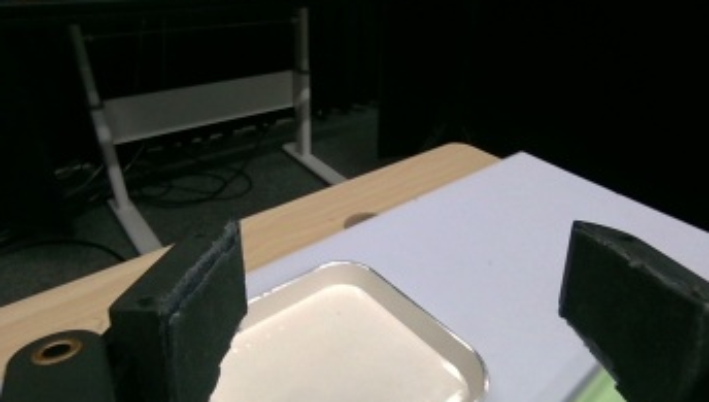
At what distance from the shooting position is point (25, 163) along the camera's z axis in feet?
3.980

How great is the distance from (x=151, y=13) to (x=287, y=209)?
26.87 inches

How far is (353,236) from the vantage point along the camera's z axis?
1.356 feet

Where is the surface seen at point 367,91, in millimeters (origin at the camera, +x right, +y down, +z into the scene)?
(74, -588, 2439)

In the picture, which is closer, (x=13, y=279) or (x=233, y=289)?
(x=233, y=289)

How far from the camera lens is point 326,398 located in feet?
0.889

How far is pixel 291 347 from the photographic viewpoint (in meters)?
0.304

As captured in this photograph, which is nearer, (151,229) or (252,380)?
(252,380)

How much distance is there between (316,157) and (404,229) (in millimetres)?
1623

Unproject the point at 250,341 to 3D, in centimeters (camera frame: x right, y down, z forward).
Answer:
(-7.1, 9.7, 30.6)

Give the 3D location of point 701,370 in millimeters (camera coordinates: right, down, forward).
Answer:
(53, 26, 65)

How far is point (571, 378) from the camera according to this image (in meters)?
0.289

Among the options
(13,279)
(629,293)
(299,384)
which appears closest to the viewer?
(629,293)

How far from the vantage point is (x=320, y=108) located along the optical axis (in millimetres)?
2360

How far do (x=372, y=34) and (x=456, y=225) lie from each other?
2003 millimetres

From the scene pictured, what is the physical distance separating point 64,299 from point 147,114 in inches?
53.66

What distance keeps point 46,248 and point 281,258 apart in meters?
1.453

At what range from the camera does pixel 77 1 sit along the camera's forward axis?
86.0cm

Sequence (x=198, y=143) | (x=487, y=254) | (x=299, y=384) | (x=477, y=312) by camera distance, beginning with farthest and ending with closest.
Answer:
1. (x=198, y=143)
2. (x=487, y=254)
3. (x=477, y=312)
4. (x=299, y=384)

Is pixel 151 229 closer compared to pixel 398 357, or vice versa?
pixel 398 357

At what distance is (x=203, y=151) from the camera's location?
2.058m

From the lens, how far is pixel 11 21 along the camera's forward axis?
0.812 metres

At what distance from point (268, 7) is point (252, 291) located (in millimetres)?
913
